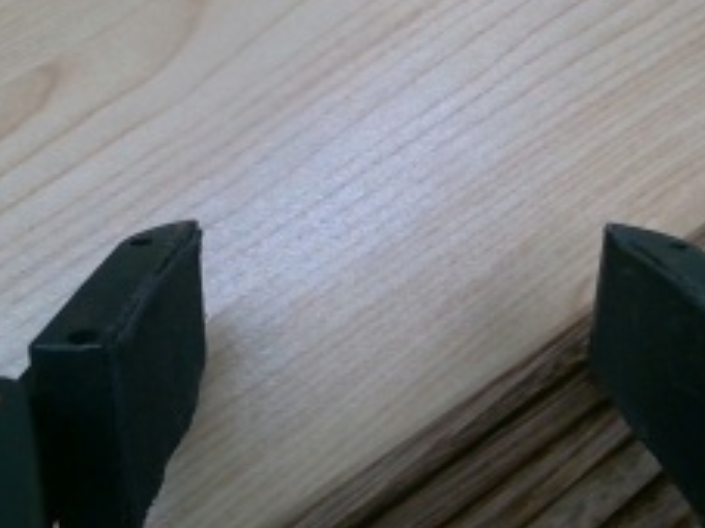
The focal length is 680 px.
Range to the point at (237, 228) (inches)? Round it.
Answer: approx. 5in
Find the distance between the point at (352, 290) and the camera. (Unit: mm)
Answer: approx. 116mm
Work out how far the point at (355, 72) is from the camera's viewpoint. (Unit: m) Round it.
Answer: approx. 0.13m
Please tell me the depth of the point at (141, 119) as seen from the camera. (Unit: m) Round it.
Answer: approx. 0.13m
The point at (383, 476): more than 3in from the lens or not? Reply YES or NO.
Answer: YES
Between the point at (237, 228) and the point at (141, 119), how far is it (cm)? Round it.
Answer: approx. 3cm
